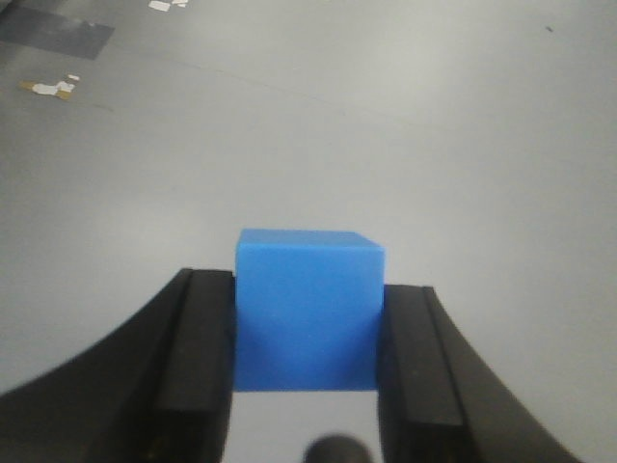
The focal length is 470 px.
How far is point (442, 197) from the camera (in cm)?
130.9
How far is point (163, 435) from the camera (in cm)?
7.1
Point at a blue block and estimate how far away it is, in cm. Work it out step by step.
Pixel: (309, 286)
Endpoints: (238, 309), (381, 311)
Size in the image = √((381 − 238)² + (311 − 309)²) = 143 px
True size ≈ 3.2 cm
Distance = focal length × true size ÷ size in the image = 470 × 3.2 ÷ 143 = 10.5 cm
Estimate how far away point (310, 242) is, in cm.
10.8
